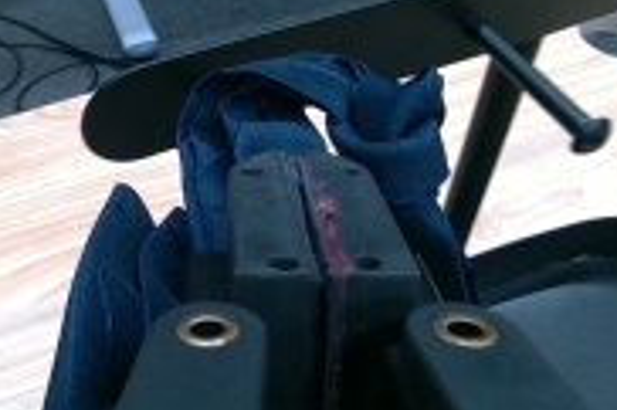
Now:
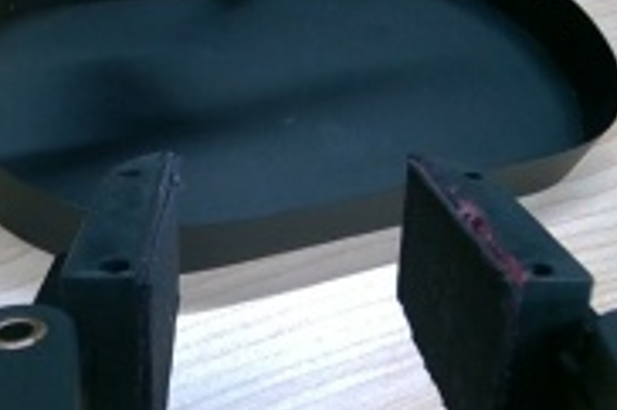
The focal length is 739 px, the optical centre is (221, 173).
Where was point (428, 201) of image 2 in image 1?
on the gripper
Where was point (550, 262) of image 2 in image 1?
on the gripper
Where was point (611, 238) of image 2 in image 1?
out of view
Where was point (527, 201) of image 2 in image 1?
out of view
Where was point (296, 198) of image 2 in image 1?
out of view
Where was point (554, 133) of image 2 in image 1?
out of view
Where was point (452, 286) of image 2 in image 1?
on the gripper
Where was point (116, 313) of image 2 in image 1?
on the gripper
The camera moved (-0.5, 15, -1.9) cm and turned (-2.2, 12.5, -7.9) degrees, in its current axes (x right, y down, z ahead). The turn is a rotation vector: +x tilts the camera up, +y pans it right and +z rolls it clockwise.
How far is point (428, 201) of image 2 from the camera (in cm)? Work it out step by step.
In image 1: it moves with the camera, so can't triangulate
Depth ≈ 9.4 cm
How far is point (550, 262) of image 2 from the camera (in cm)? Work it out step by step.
In image 1: it moves with the camera, so can't triangulate
Depth ≈ 7.5 cm
